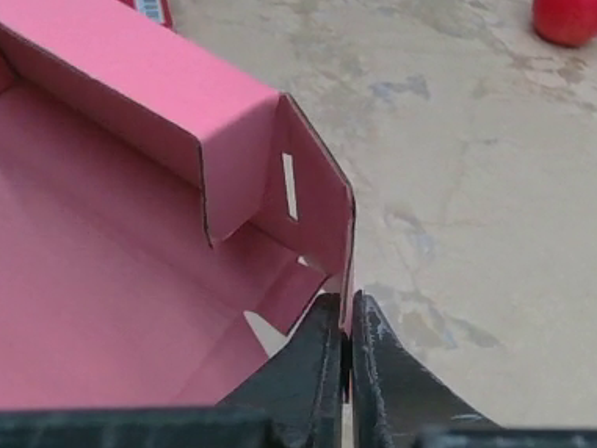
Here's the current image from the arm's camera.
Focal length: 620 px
Q: Figure out whether pixel 119,39 or pixel 564,359 is nearer the camera.
A) pixel 119,39 B) pixel 564,359
A: A) pixel 119,39
Q: Figure out whether pixel 196,116 or pixel 401,14 is nearer the camera.
A) pixel 401,14 B) pixel 196,116
A: B) pixel 196,116
Q: Figure out whether pixel 411,334 or pixel 358,309 is nearer the camera.
A) pixel 411,334 B) pixel 358,309
A: B) pixel 358,309
Q: Distance of pixel 375,262 from the lens?
A) 592 mm B) 836 mm C) 1182 mm D) 419 mm
A: D) 419 mm
Q: Tell me the distance between pixel 564,359 and pixel 375,262.
A) 140 mm B) 71 mm
A: A) 140 mm
Q: How long would a straight line from pixel 411,334 to pixel 358,309 be?
A) 173 mm B) 268 mm
A: B) 268 mm
